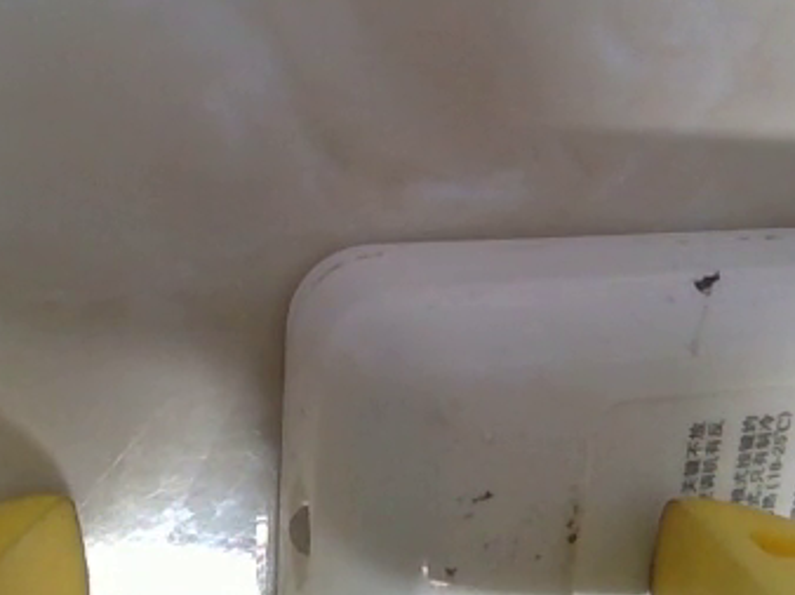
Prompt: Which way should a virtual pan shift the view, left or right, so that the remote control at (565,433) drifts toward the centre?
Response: right

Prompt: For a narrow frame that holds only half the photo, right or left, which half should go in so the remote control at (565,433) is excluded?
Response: left

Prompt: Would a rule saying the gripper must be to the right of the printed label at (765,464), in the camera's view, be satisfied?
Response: no

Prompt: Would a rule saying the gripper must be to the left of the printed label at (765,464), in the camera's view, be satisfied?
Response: yes

